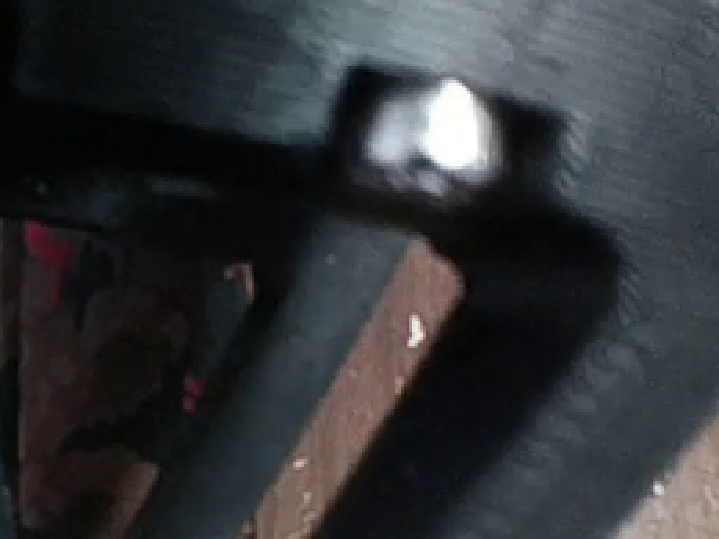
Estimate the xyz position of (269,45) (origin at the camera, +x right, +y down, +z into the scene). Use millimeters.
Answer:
(-3, -9, 35)

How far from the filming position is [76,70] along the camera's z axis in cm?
3.4

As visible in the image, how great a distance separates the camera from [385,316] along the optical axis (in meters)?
0.177

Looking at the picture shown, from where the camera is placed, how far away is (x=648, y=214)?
0.131ft

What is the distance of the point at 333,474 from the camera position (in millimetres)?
157

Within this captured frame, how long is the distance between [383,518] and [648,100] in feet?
0.080

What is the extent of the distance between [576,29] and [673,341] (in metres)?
0.015

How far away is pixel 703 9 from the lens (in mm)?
37

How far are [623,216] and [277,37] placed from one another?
0.017m

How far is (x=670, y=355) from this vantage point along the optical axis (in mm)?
43

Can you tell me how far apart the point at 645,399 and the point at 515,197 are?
1.2 centimetres

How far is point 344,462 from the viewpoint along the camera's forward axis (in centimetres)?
15.9

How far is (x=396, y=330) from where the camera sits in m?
0.176

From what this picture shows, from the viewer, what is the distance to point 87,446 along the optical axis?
0.138 meters

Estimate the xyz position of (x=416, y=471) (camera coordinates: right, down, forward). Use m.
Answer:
(0.003, 0.010, 0.047)

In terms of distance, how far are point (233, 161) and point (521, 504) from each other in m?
0.021

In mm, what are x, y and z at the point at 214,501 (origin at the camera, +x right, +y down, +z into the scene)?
(-15, 24, 94)
